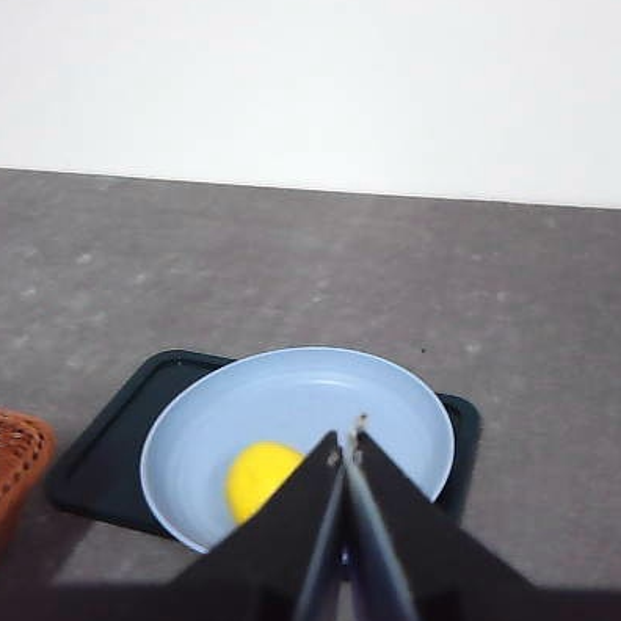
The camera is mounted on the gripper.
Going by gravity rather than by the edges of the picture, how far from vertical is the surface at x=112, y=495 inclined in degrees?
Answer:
84 deg
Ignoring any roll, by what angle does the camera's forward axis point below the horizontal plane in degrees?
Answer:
34 deg
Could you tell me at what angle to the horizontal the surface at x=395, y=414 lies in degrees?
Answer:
25 deg
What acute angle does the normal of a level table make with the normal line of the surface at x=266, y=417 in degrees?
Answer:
14 deg
